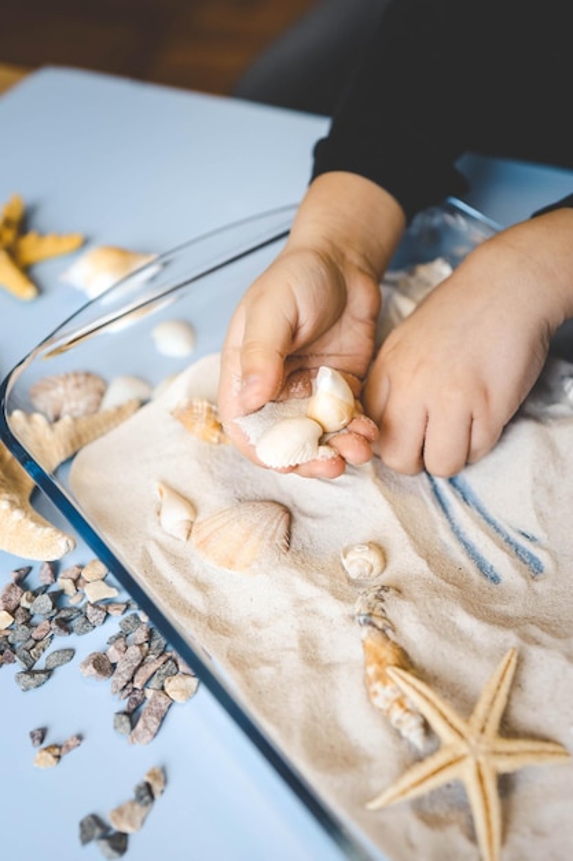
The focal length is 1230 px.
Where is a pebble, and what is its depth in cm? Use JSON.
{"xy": [150, 718], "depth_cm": 44.2}
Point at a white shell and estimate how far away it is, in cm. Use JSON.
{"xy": [106, 268], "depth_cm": 61.9}
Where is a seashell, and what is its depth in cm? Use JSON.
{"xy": [388, 688], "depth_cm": 41.8}
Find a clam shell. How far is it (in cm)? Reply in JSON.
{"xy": [243, 534], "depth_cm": 46.8}
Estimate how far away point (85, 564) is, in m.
0.493
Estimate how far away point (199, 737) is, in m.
0.440
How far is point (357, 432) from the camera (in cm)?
46.5
